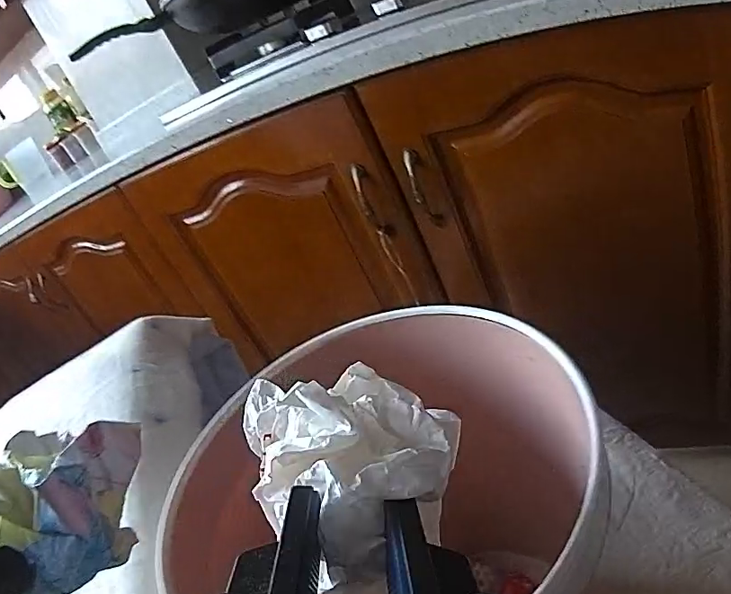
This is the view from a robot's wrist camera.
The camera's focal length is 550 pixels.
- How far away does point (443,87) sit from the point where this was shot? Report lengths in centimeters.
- 57.7 cm.
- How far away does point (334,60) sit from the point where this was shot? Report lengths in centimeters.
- 58.3 cm.
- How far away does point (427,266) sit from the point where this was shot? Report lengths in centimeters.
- 75.0 cm.
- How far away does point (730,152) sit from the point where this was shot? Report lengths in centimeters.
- 49.4 cm.
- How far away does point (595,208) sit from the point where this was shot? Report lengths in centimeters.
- 60.8 cm.
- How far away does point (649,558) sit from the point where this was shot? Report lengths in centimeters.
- 33.6 cm.
